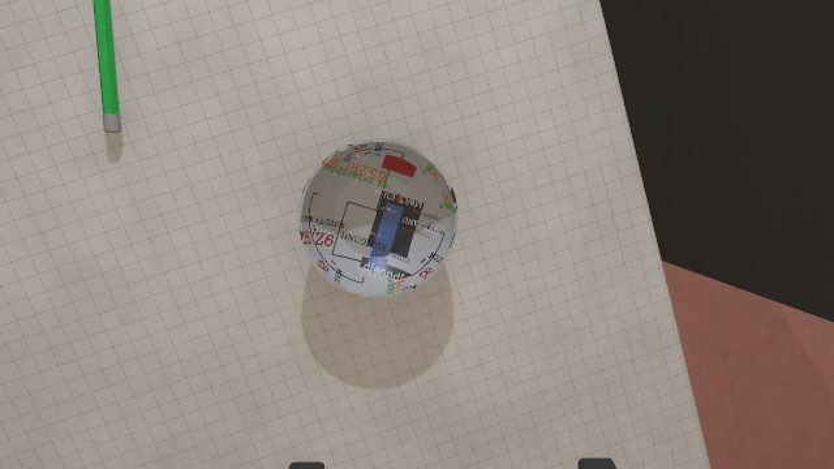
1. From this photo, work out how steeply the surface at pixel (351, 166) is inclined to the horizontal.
43 degrees
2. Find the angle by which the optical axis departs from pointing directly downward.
11 degrees
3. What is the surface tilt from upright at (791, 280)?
0 degrees
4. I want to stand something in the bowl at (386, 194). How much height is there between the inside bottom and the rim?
2.2 cm
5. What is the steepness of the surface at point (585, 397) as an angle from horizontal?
0 degrees
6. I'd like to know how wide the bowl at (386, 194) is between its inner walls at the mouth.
8.8 cm
